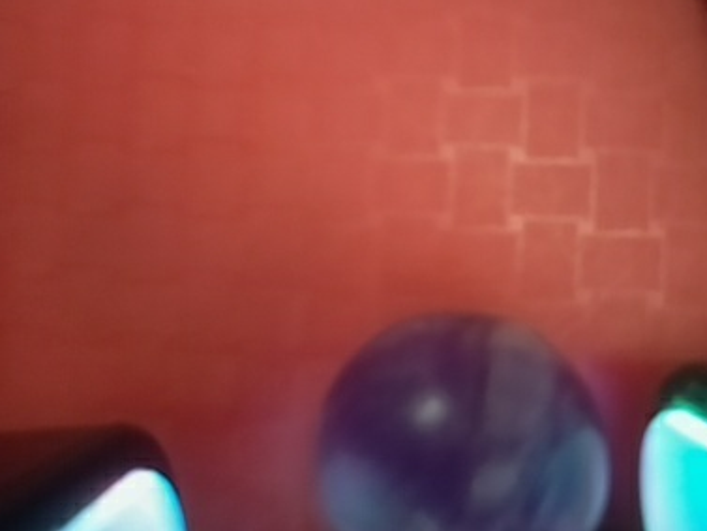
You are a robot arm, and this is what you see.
1. the spot at (321,370) further than 10 cm from cam
nope
2. What distance separates the spot at (222,30) from the camera?
I'd estimate 8.3 cm.
3. From where this photo was taken, how far away is the spot at (62,132)?
That's 8.6 cm.
4. Distance between the spot at (222,30) and the spot at (62,132) please
2.6 cm or so.
5. does the camera sit more than 4 cm from the spot at (44,235)
yep
6. What's the spatial distance between the spot at (542,286) and the spot at (141,160)?
5.5 cm or so.
7. Find the distance between the spot at (321,370) and the spot at (44,235).
Around 4.2 cm.
